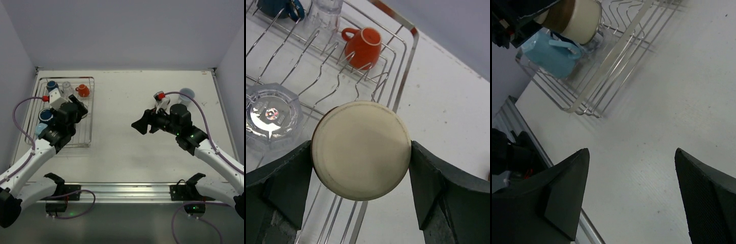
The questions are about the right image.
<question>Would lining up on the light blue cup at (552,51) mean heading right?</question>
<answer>no</answer>
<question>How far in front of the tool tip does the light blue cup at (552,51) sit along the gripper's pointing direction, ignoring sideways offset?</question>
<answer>34.5 centimetres forward.</answer>
